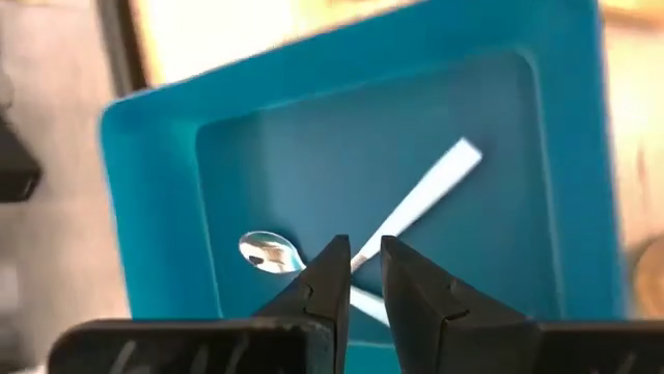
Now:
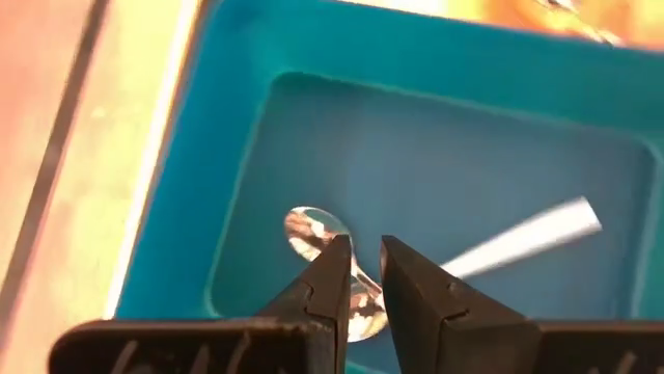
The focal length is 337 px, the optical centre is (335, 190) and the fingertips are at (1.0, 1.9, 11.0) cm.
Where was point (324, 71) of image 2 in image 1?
[228, 113]
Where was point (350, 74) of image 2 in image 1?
[248, 107]
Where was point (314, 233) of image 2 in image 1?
[268, 252]
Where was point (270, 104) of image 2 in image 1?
[199, 153]
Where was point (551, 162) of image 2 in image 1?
[433, 108]
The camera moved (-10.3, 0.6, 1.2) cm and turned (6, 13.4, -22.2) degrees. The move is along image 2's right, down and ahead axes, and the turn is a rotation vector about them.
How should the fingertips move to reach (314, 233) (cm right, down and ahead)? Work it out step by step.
Same point in image 1: (268, 252)
Lens distortion: small
Without the rotation = (268, 252) rotated by (-6, -13.4, 22.2) degrees = (151, 246)
Disparity in x = 151 − 314 = -163 px
Pixels from centre = 151 − 335 = -184 px
Depth = (focal length × move right − pixels from centre × move ahead) / disparity = (337 × (-10.3) − (-184) × 1.2) / (-163) = (-3471.1 − (-220.8)) / (-163) = -3250.3 / (-163) = 19.9 cm
Right of the camera = (x − centre x) × depth / focal length = (314 − 335) × 19.9 / 337 = -1.2 cm
Down from the camera = (y − centre y) × depth / focal length = (233 − 190) × 19.9 / 337 = 2.5 cm
From the fingertips = (right, down, depth) − fingertips = (-1.2, 2.5, 19.9) − (1.0, 1.9, 11.0) = (-2.2, 0.6, 8.9) cm
Between the fingers? no
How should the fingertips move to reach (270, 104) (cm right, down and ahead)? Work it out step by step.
Same point in image 1: (199, 153)
Lens distortion: small
Without the rotation = (199, 153) rotated by (-6, -13.4, 22.2) degrees = (122, 115)
Disparity in x = 122 − 270 = -148 px
Pixels from centre = 122 − 335 = -213 px
Depth = (focal length × move right − pixels from centre × move ahead) / disparity = (337 × (-10.3) − (-213) × 1.2) / (-148) = (-3471.1 − (-255.6)) / (-148) = -3215.5 / (-148) = 21.7 cm
Right of the camera = (x − centre x) × depth / focal length = (270 − 335) × 21.7 / 337 = -4.2 cm
Down from the camera = (y − centre y) × depth / focal length = (104 − 190) × 21.7 / 337 = -5.5 cm
From the fingertips = (right, down, depth) − fingertips = (-4.2, -5.5, 21.7) − (1.0, 1.9, 11.0) = (-5.2, -7.4, 10.7) cm
Between the fingers? no
